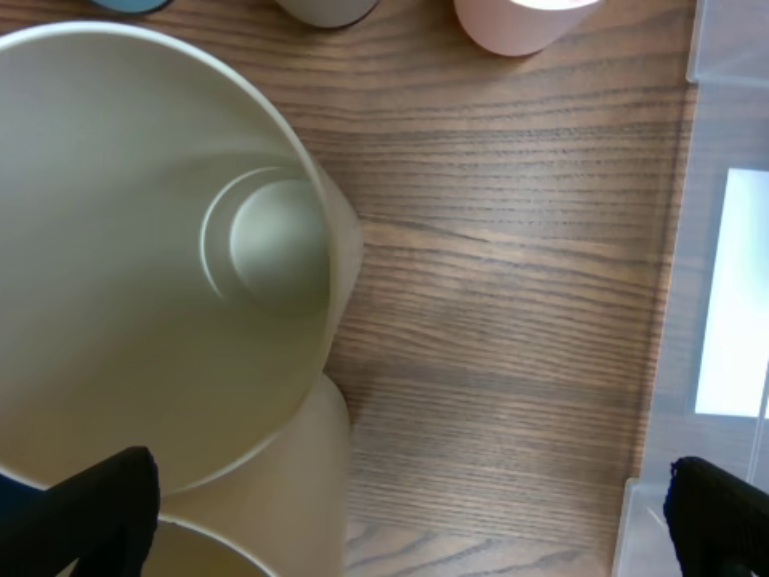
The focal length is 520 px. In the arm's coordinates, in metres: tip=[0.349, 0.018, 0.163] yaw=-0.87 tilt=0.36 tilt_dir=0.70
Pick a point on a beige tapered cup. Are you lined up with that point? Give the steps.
Beige tapered cup: pixel (132, 233)
Going straight down, the gripper lands at: (414, 324)
Gap right in the image ≈ -0.100 m
Gap up in the image ≈ 0.045 m
Image right, in the arm's axes = (cos(yaw), sin(yaw)) = (cos(-0.87), sin(-0.87)) = (0.645, -0.764)
Image up, in the arm's axes = (-sin(yaw), cos(yaw)) = (0.764, 0.645)
Move = gap right × image right + gap up × image up = -0.100 × (0.645, -0.764) + 0.045 × (0.764, 0.645) = (-0.030, 0.105) m
New position = tip + move = (0.349, 0.018) + (-0.030, 0.105) = (0.319, 0.123) m
Length of the move = √((-0.030)² + 0.105²) = 0.109 m
Lined up (within 0.02 m)? 0.109 ≥ 0.02, so no
